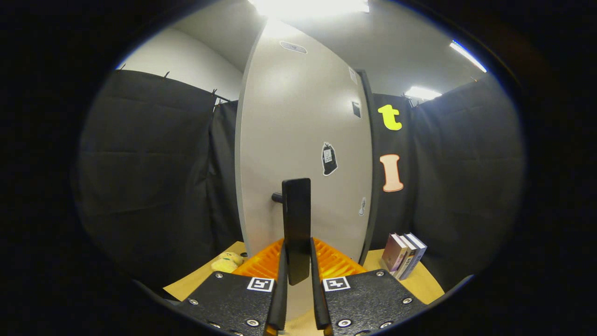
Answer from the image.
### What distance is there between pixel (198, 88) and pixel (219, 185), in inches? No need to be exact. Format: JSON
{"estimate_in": 39}

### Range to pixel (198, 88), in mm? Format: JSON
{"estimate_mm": 877}

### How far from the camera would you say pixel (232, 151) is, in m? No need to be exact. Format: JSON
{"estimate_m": 1.08}

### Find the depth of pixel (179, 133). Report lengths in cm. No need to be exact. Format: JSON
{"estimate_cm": 80}

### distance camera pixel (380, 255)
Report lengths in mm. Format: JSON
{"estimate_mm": 678}

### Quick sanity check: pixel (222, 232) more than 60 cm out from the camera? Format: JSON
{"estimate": true}

